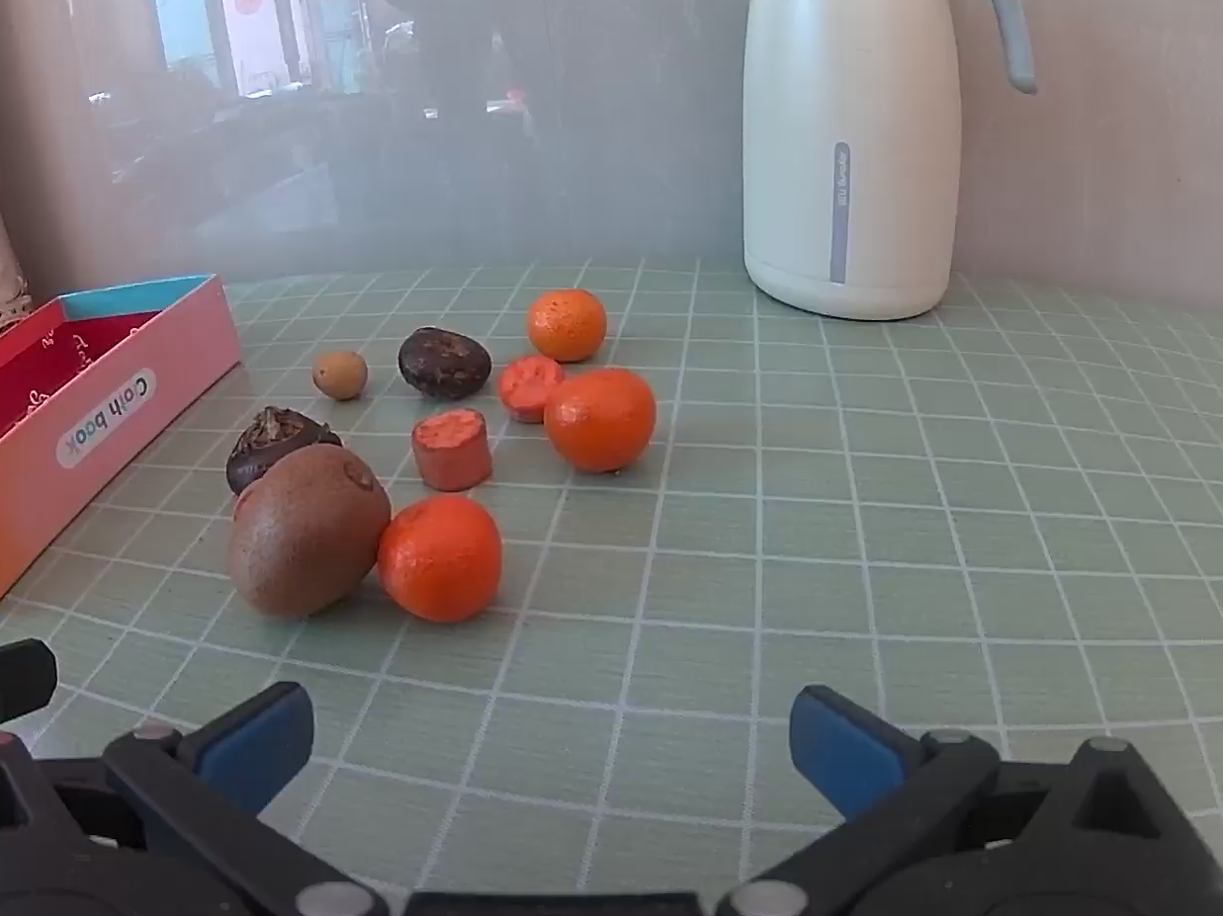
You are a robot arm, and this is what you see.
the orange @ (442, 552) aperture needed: 3.9 cm
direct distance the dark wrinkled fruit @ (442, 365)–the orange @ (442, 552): 15.1 cm
